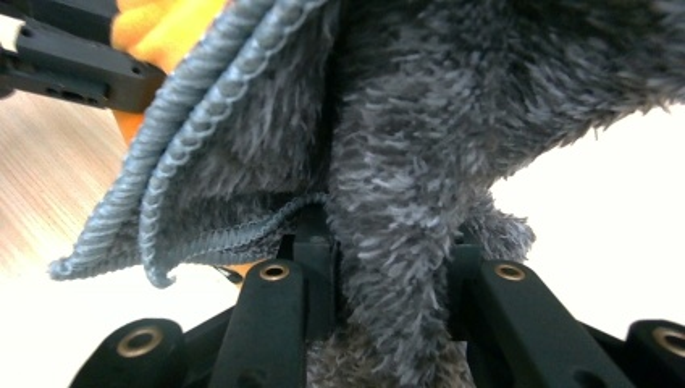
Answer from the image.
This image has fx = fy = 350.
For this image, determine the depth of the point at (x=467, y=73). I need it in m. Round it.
Approx. 0.06 m
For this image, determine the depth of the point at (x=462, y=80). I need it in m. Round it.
Approx. 0.06 m
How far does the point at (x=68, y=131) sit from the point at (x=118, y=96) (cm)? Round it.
Approx. 13 cm
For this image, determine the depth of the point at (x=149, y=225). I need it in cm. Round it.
Approx. 7 cm
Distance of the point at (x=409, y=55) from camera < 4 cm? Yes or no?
No
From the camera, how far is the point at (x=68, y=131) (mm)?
Approx. 196 mm
